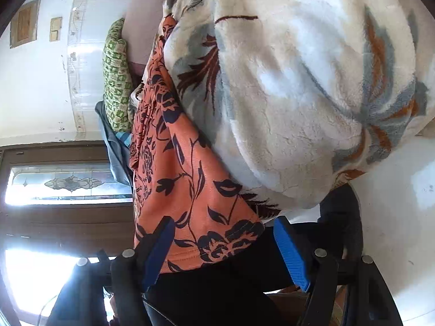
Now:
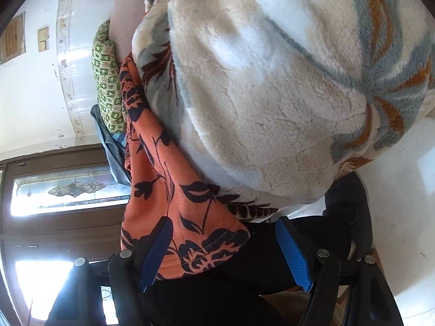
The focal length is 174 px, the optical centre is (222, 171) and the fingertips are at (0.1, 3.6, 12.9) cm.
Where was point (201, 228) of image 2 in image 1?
[227, 219]
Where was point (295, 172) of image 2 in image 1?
[303, 177]
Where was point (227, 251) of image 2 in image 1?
[247, 240]
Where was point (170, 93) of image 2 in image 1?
[206, 103]
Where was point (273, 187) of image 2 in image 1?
[285, 188]
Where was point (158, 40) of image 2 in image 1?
[194, 53]
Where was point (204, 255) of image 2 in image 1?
[225, 244]
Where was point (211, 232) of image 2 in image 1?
[235, 223]
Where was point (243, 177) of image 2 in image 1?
[265, 178]
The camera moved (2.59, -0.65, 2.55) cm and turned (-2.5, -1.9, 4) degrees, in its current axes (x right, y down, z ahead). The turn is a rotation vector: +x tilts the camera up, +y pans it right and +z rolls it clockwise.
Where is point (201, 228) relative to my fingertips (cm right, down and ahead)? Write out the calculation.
In image 1: (227, 219)
Lens distortion: small
With the camera's turn undone = (227, 219) rotated by (2.5, 1.9, -4) degrees = (236, 210)
Shift in x = 236 - 201 = 35 px
Pixels from centre = 236 - 222 = 14 px
Depth = (focal length · move right - pixels from centre · move ahead) / shift = (174 · 2.59 - 14 · 2.55) / 35 = (450.66 - 35.7) / 35 = 414.96 / 35 = 11.9 cm
Right of the camera ≈ -1.5 cm
Down from the camera ≈ 4.1 cm
Offset = (right, down, depth) - fingertips = (-1.5, 4.1, 11.9) - (0.1, 3.6, 12.9) = (-1.6, 0.5, -1.0) cm
Would the fingertips close on that exact spot? yes
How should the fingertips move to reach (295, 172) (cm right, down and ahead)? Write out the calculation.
In image 1: (303, 177)
Lens distortion: too large to triangulate
Depth ≈ 11.1 cm
Right of the camera ≈ 4.9 cm
Down from the camera ≈ 0.1 cm
Offset = (right, down, depth) - fingertips = (4.9, 0.1, 11.1) - (0.1, 3.6, 12.9) = (4.8, -3.5, -1.8) cm
Would the fingertips close on that exact spot? no
